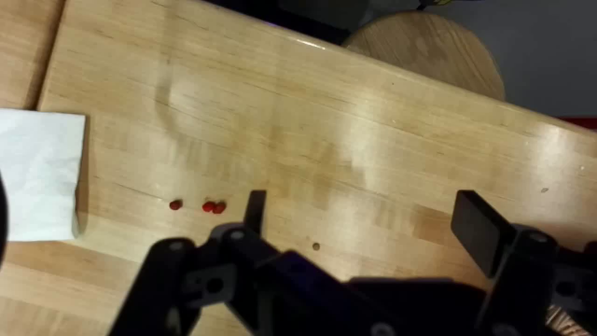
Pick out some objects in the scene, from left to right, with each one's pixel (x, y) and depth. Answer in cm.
- white paper napkin: [40, 153]; 24.9 cm
- round wooden stool: [430, 45]; 55.1 cm

